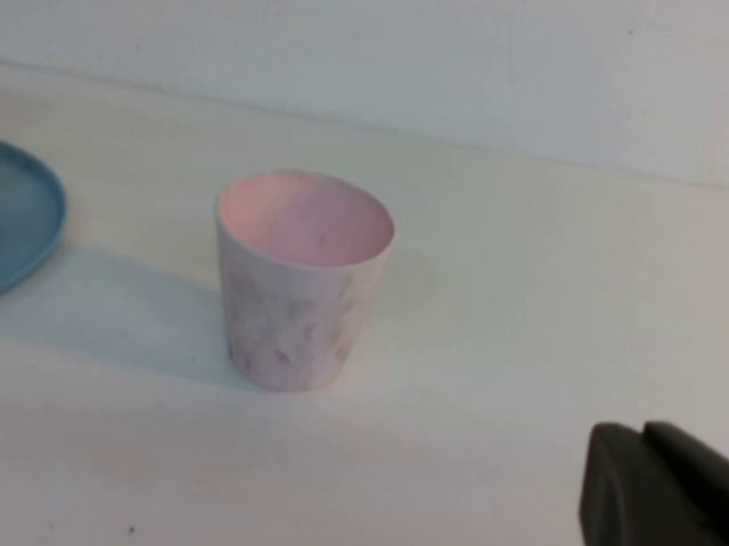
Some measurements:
viewer distance to pixel <73, 340> ... 0.326 m
depth to pixel <232, 290> ... 0.284 m
pixel <701, 271> distance from lens ... 0.468 m
pixel <679, 99> distance from viewpoint ... 0.532 m
